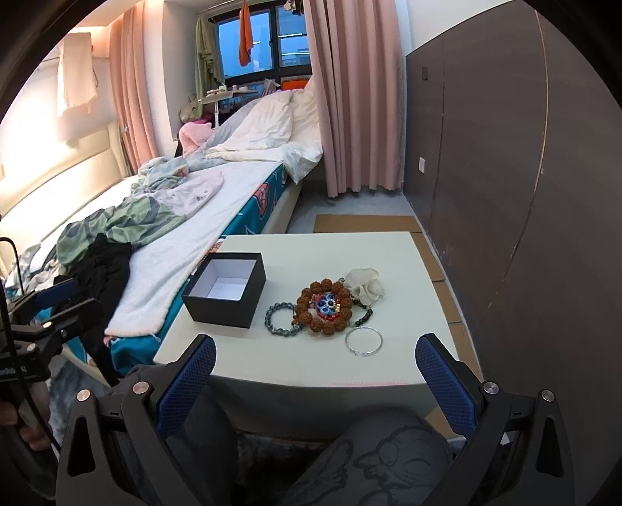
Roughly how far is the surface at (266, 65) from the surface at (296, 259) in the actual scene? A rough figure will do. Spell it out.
Two hundred eighty-four centimetres

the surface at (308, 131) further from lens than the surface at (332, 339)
Yes

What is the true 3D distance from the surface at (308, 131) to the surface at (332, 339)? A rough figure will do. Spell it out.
One hundred sixty-eight centimetres

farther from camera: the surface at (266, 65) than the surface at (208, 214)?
Yes

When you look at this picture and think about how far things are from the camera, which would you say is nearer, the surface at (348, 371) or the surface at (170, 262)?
The surface at (348, 371)

